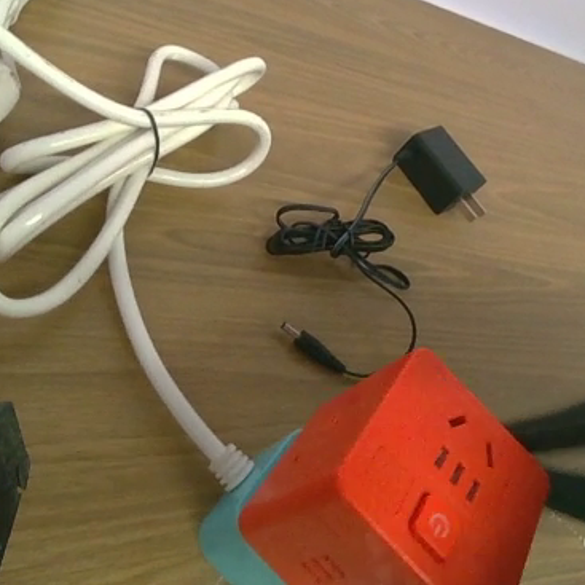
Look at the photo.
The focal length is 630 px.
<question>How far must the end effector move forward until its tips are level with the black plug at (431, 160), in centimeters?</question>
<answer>29.5</answer>
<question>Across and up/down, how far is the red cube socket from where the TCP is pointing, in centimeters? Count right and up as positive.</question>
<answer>2.5, -6.1</answer>
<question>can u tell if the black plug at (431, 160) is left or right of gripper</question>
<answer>right</answer>
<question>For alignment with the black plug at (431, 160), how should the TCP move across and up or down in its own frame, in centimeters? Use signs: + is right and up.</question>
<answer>7.8, -6.2</answer>
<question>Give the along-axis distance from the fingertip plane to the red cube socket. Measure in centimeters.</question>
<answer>4.4</answer>
